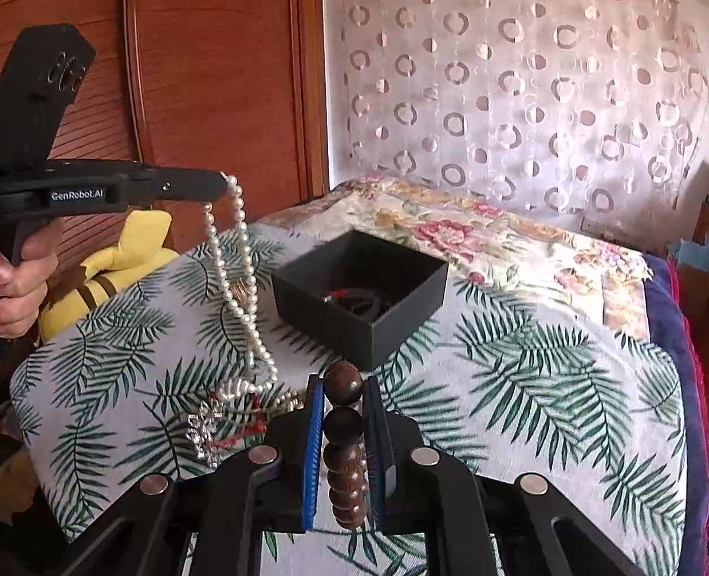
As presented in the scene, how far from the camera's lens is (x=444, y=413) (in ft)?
0.86

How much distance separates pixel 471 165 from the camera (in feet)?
6.47

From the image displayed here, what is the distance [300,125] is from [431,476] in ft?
4.89

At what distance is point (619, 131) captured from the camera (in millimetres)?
1373

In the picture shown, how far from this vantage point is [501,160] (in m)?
1.86

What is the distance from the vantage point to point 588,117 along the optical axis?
4.740 feet

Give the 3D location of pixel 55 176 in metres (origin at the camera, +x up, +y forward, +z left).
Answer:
(0.052, 0.110, 0.133)

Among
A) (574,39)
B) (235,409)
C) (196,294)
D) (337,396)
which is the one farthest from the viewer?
(574,39)

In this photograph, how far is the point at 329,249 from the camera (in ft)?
1.29

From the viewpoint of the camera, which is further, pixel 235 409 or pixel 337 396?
pixel 235 409

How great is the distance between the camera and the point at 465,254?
107.1cm

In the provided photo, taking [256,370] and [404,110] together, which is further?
[404,110]

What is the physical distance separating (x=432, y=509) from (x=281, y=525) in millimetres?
33

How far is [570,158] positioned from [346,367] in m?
2.08

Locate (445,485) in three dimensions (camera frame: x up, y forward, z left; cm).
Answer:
(-4.3, 6.7, -2.1)

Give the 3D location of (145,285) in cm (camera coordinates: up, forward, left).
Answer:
(0.5, 43.7, 29.6)

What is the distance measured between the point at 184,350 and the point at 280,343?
0.10 m

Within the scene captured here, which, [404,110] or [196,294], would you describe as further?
[404,110]

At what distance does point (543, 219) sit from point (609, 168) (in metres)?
0.54

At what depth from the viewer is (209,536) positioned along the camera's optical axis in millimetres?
49

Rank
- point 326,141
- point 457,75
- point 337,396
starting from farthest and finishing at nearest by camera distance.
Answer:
point 326,141 > point 457,75 > point 337,396

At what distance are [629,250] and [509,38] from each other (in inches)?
50.93

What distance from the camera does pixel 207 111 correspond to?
958 mm
